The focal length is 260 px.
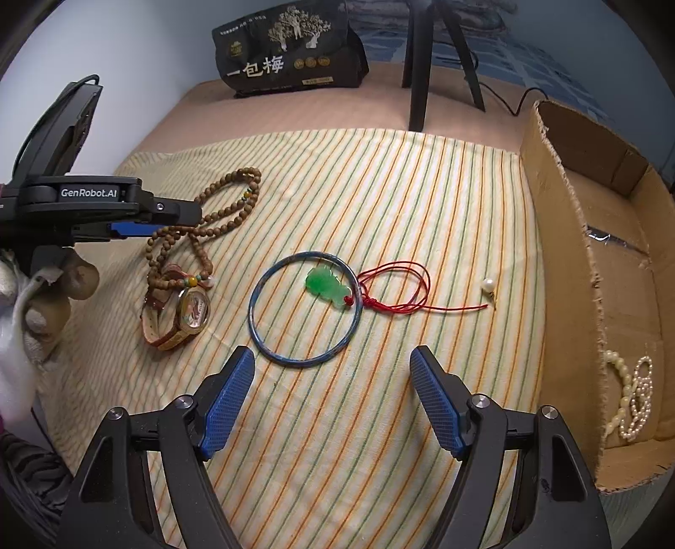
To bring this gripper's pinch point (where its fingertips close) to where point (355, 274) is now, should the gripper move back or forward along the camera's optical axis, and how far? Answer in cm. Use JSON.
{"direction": "forward", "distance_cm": 2.6}

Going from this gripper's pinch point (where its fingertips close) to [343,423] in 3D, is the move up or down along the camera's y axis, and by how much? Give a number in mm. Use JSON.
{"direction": "down", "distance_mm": 37}

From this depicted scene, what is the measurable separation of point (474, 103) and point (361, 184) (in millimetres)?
220

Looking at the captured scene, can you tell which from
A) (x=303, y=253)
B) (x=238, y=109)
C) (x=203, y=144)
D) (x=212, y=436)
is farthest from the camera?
(x=238, y=109)

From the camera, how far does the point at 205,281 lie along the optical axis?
0.170m

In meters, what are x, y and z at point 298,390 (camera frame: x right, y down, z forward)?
(-0.019, 0.059, 0.132)

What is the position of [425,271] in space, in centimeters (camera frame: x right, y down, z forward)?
(5.5, -0.6, 14.7)

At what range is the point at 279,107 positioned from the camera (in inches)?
11.69

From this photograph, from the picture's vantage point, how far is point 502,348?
11.7 centimetres

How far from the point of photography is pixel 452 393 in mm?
76

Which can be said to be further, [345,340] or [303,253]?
[303,253]

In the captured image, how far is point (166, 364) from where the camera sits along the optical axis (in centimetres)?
15.3

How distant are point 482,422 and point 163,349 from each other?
0.616 ft

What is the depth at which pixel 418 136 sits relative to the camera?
0.205 meters

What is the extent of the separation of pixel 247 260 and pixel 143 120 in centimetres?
53.2

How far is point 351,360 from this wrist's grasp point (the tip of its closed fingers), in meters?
0.012

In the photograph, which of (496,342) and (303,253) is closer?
(496,342)

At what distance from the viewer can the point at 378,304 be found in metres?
0.141

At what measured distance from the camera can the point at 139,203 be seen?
0.113 m

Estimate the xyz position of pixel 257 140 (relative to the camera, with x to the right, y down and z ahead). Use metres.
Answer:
(-0.083, -0.156, 0.251)

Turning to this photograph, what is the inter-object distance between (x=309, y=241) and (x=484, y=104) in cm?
29.6

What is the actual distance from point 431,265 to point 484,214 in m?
0.061

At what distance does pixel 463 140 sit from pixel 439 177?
0.076 m

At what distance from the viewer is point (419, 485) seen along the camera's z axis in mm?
96

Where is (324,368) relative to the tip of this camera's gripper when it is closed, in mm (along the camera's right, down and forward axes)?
(-5, 11, 5)

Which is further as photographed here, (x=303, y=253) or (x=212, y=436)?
(x=303, y=253)

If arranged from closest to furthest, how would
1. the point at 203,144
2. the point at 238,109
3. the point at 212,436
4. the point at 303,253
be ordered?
the point at 212,436 < the point at 303,253 < the point at 203,144 < the point at 238,109
